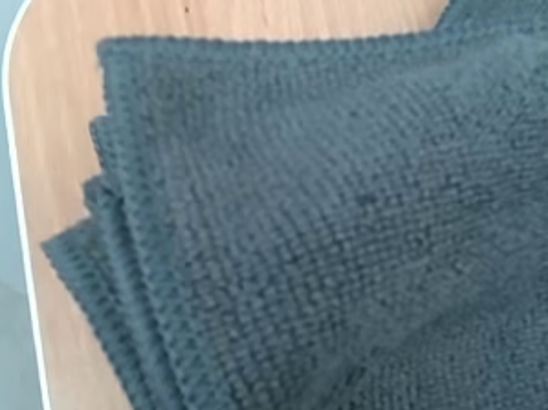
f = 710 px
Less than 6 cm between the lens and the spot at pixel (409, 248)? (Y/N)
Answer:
N.
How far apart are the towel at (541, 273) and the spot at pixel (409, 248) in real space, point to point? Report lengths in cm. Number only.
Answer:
4.4
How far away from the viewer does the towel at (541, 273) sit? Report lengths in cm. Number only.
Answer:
16.1
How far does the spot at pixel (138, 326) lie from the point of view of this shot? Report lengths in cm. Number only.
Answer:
11.3
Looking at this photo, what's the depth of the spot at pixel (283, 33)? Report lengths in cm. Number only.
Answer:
20.7
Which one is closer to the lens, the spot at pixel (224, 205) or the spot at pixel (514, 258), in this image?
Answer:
spot at pixel (224, 205)
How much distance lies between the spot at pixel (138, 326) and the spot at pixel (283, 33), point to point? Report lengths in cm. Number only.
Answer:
11.8
